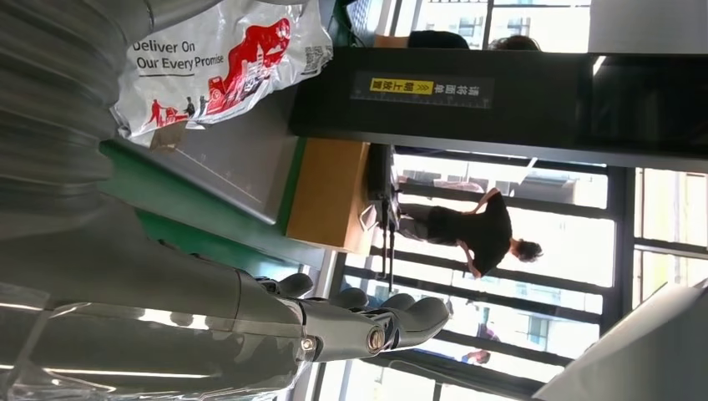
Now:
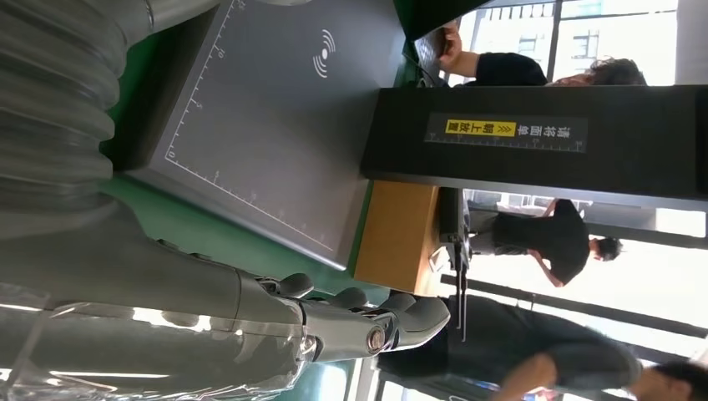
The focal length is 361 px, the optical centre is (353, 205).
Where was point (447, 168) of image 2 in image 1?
[370, 123]
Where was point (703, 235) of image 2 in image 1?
[605, 206]
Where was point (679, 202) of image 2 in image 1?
[562, 152]
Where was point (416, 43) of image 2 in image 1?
[348, 8]
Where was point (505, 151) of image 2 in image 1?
[423, 108]
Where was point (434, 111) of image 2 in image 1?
[360, 69]
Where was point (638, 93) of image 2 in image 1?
[533, 58]
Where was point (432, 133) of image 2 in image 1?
[357, 90]
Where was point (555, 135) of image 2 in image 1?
[466, 94]
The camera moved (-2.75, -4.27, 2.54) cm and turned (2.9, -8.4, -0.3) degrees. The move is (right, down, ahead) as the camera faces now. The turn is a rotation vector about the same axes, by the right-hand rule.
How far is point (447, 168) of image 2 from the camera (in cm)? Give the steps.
Match in image 1: (370, 123)
Lens distortion: small
Corrected for the turn = (370, 123) rotated by (-2.9, 8.4, 0.3) degrees = (424, 141)
Disparity in y = 141 − 168 = -27 px
Pixels from centre = 141 − 205 = -64 px
Depth = (focal length × move down − pixels from centre × move ahead) / disparity = (361 × (-4.27) − (-64) × 2.54) / (-27) = (-1541.47 − (-162.56)) / (-27) = -1378.91 / (-27) = 51.1 cm
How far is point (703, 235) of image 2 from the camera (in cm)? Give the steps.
Match in image 1: (605, 206)
Lens distortion: small
Corrected for the turn = (605, 206) rotated by (-2.9, 8.4, 0.3) degrees = (694, 227)
Disparity in x = 694 − 703 = -9 px, too small to triangulate
Estimated depth ≈ 261.8 cm
